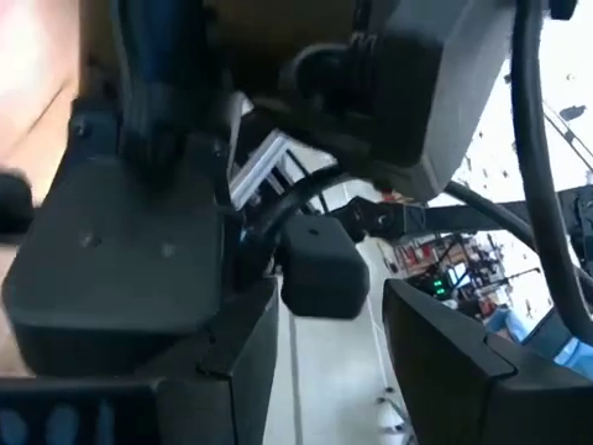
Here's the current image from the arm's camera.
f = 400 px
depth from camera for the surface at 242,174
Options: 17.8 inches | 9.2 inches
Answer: 17.8 inches
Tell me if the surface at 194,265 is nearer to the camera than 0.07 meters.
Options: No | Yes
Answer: No
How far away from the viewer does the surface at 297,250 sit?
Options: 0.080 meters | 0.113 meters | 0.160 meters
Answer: 0.160 meters
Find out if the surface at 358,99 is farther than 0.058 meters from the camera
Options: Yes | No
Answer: Yes
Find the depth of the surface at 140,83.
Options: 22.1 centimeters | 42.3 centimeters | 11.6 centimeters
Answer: 11.6 centimeters
